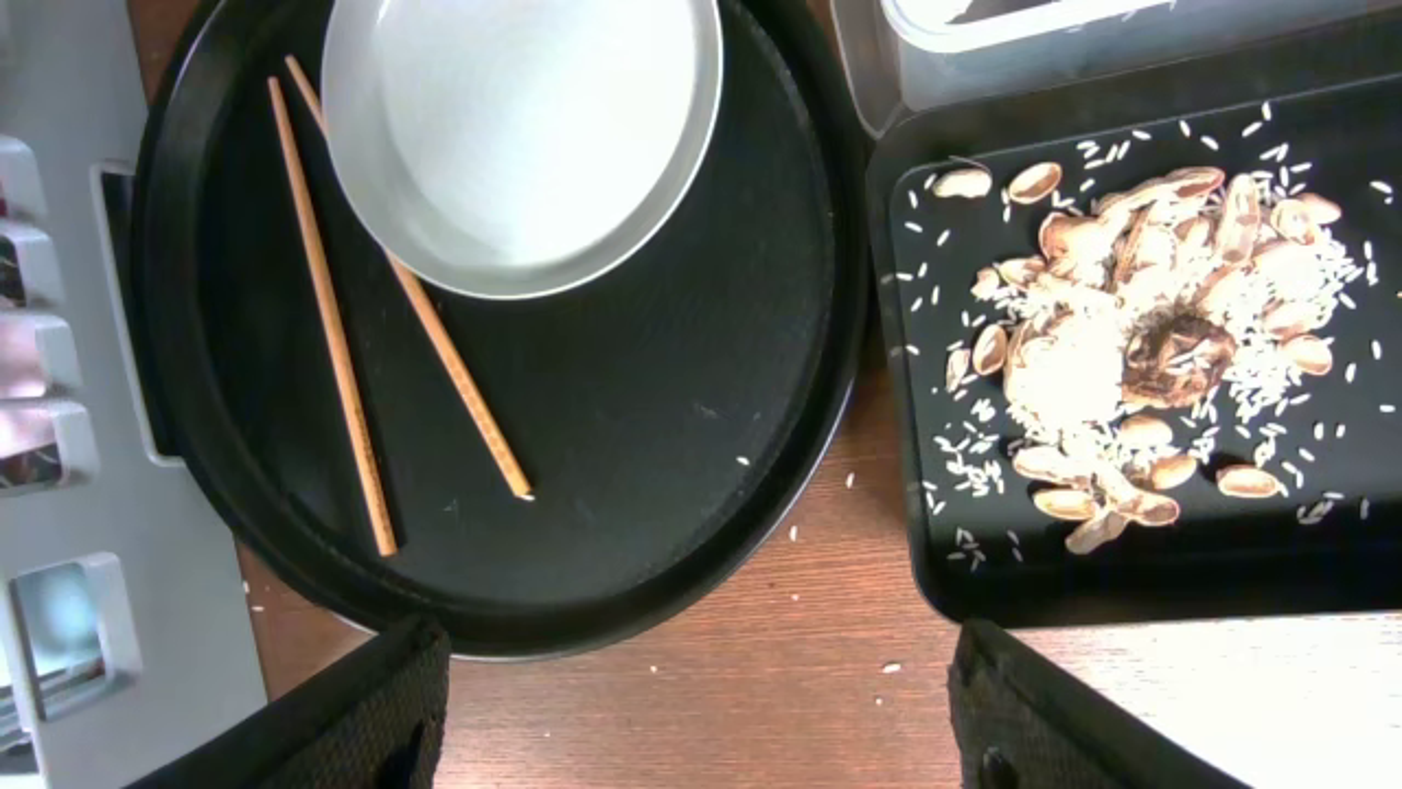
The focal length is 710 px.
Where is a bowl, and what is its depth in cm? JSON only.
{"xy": [522, 110], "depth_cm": 32.3}
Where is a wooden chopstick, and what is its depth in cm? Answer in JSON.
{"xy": [353, 408], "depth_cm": 35.0}
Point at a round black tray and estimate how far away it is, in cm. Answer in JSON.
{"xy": [664, 373], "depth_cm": 31.6}
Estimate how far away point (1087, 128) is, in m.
0.27
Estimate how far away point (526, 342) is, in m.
0.33
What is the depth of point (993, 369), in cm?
28.2
